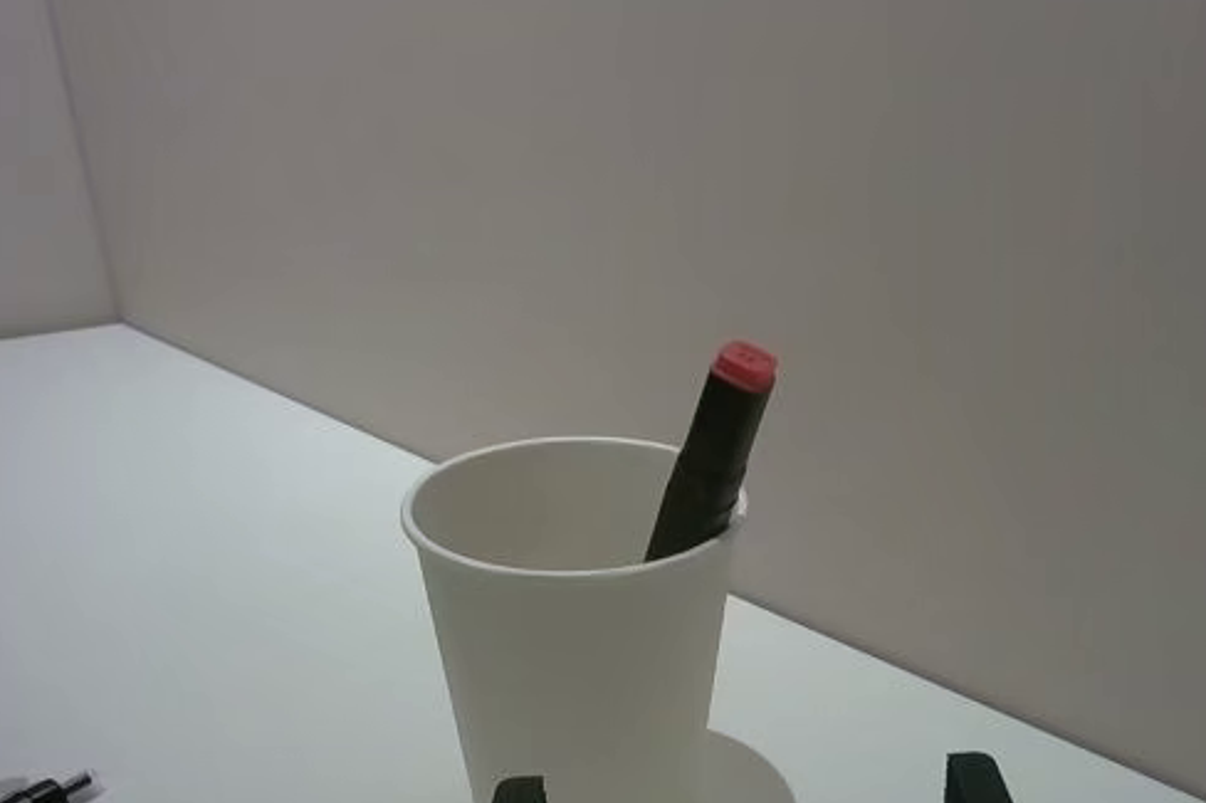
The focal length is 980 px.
(1) 3cm of clearance, enough for the pen seen at (710, 468)?
Solution: yes
(2) If you measured the pen seen at (710, 468) with a tape, what would you get along its longest side, in cm?
Solution: 5.3cm
